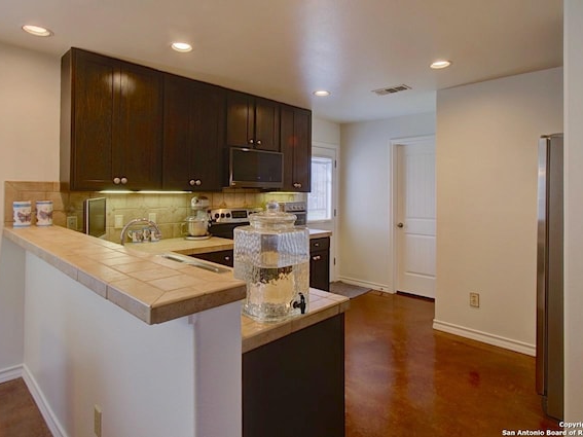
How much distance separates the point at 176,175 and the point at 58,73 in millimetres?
1120

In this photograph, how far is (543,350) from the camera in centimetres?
220

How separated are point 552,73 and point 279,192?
2.85m

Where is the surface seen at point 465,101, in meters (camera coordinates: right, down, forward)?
(1.59, -1.08, 3.26)

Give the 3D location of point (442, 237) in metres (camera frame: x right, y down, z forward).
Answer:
(1.47, 0.18, 3.46)

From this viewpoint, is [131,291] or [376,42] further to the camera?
[376,42]

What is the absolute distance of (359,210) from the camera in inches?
197

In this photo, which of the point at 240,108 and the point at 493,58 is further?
the point at 240,108

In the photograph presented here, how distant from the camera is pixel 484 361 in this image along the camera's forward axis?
2.84 meters

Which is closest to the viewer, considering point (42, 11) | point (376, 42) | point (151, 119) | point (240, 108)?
point (42, 11)

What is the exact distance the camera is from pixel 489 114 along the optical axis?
123 inches

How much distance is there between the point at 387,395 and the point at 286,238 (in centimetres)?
167

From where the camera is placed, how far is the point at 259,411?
1.19 meters

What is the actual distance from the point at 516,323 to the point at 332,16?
112 inches

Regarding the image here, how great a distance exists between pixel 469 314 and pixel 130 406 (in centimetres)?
306

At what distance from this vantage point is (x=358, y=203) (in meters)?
5.02

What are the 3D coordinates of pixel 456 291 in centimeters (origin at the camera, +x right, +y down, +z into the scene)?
(157, 70, 340)

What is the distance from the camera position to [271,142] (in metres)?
3.83

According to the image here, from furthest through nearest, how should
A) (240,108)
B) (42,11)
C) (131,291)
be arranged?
(240,108) → (42,11) → (131,291)

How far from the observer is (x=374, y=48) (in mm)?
2449

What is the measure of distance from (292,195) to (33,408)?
129 inches

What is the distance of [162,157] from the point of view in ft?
9.63

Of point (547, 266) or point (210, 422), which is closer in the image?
point (210, 422)
